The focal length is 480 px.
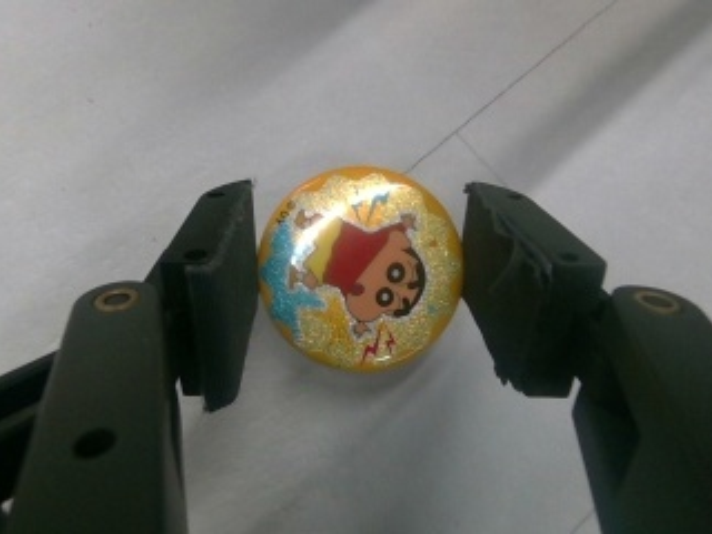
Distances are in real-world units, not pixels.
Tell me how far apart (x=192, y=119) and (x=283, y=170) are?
2.8 cm

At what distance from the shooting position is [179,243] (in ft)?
0.27

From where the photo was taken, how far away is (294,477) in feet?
0.37

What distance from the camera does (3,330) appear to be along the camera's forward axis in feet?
0.37

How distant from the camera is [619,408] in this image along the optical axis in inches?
2.94

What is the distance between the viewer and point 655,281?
13.1cm

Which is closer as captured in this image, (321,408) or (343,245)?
(343,245)

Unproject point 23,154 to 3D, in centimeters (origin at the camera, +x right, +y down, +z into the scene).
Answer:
(-8.7, -2.9, 12.1)

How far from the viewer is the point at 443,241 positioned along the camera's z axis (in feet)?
0.32

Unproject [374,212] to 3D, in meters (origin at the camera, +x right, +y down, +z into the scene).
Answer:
(0.004, -0.011, 0.095)

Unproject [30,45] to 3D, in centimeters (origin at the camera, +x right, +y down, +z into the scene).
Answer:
(-8.9, -6.1, 12.6)

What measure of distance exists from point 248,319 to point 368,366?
1.01 inches

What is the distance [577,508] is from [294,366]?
0.08m

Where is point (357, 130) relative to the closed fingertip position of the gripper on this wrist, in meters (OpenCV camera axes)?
(0.002, -0.032, 0.023)

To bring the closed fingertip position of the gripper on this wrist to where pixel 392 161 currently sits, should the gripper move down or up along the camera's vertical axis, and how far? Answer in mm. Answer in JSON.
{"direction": "up", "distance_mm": 24}

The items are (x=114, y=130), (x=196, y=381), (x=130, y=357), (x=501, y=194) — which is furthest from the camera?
(x=114, y=130)

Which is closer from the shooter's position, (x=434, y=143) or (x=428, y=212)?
(x=428, y=212)

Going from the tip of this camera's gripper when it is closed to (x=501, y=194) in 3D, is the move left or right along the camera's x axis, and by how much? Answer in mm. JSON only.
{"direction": "right", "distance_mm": 32}

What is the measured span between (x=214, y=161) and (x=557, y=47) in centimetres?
10.2

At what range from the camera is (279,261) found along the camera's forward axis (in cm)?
9.5

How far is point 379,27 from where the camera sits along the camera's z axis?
0.448 ft

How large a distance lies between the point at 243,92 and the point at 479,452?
4.38 inches

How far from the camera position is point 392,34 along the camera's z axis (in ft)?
0.45

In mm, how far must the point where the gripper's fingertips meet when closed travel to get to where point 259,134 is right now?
44

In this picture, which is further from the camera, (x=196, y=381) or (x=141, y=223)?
(x=141, y=223)

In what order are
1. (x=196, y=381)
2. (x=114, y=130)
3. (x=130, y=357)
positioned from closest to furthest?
(x=130, y=357), (x=196, y=381), (x=114, y=130)

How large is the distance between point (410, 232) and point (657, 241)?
0.08 metres
